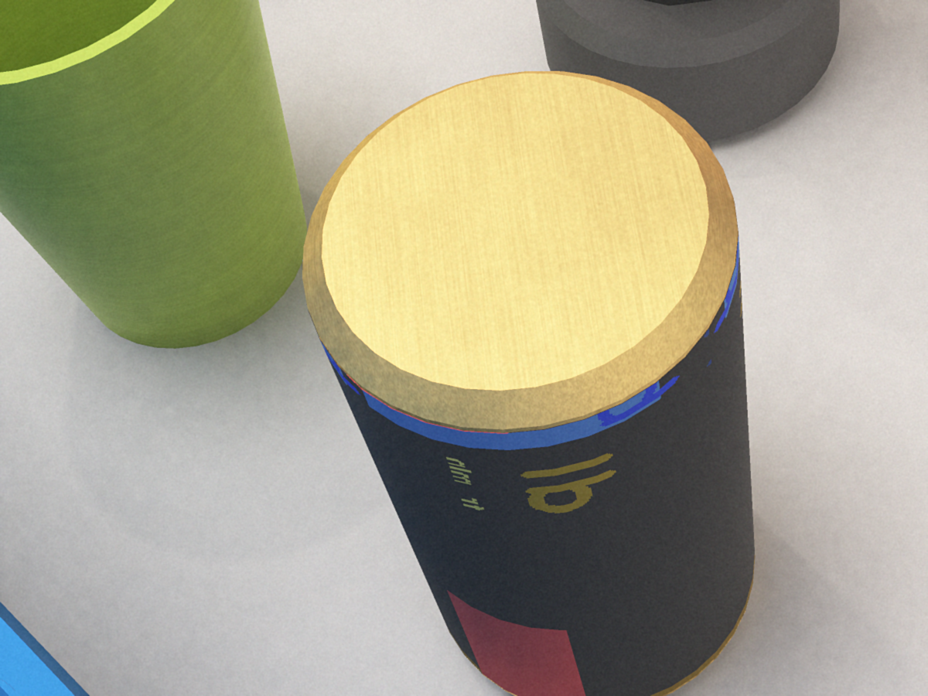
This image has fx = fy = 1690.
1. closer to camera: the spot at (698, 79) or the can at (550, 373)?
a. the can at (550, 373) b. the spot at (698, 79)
a. the can at (550, 373)
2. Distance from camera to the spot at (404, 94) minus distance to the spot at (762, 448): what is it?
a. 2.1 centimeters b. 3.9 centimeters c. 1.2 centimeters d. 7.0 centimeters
d. 7.0 centimeters
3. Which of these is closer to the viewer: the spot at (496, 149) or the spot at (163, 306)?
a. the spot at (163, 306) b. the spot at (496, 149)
b. the spot at (496, 149)
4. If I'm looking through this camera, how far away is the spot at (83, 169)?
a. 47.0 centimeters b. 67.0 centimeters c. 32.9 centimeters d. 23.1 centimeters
c. 32.9 centimeters
